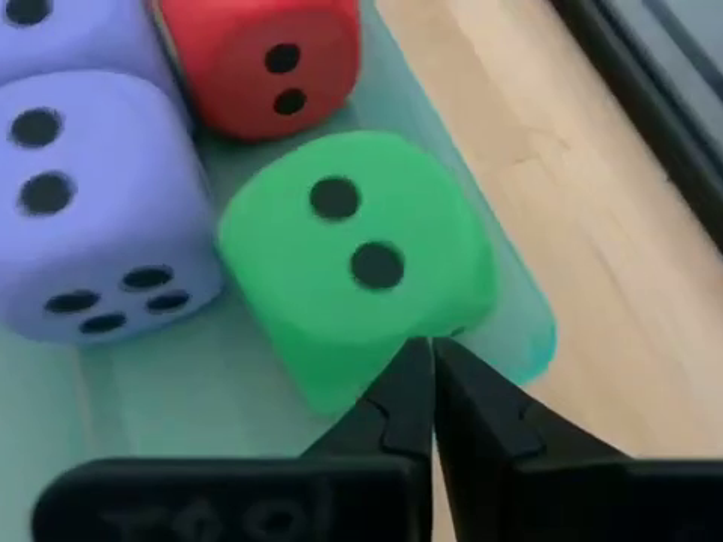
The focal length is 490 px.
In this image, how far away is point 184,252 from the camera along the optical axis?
0.168 m

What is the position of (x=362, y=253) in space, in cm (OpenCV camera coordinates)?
(0.0, -0.5, 15.7)

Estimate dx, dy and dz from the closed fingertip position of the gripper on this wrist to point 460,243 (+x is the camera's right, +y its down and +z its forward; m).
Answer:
(0.017, -0.028, 0.049)

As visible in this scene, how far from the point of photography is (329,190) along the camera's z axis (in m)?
0.165

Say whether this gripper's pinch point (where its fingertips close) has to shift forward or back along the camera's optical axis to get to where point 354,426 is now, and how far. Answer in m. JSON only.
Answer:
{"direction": "back", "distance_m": 0.042}

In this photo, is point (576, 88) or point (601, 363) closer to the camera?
point (601, 363)

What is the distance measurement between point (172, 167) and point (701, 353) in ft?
0.808

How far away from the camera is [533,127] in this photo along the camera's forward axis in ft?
0.897

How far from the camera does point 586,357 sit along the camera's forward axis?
22.6 centimetres

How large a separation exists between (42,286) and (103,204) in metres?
0.030

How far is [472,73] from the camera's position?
0.286 metres

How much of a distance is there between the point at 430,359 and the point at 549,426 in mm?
30

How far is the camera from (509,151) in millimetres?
267

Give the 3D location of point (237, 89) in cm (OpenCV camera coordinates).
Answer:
(-5.4, -8.0, 21.8)

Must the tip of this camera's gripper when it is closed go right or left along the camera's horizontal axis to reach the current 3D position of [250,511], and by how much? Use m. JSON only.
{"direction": "left", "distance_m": 0.023}

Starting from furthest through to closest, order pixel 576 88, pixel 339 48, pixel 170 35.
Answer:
pixel 576 88 → pixel 339 48 → pixel 170 35

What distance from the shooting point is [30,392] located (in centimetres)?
21.2

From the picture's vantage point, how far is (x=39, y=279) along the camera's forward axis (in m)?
0.150

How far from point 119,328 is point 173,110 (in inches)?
3.38

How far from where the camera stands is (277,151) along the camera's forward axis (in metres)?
0.257

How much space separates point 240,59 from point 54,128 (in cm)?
7.6

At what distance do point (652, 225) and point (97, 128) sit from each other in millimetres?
258

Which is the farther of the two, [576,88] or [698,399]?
[576,88]

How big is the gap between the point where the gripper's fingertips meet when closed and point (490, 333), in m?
0.125

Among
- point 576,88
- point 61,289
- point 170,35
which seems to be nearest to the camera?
point 61,289

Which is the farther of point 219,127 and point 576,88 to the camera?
point 576,88

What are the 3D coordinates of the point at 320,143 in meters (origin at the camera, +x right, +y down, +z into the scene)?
(-0.014, -0.044, 0.171)
